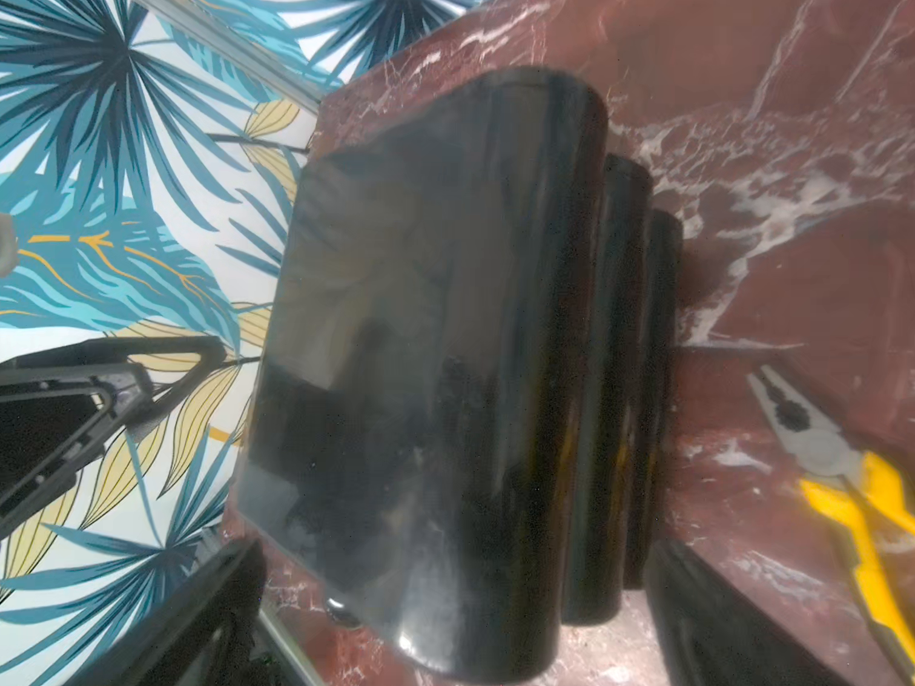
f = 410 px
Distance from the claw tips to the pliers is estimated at 20.7 centimeters.
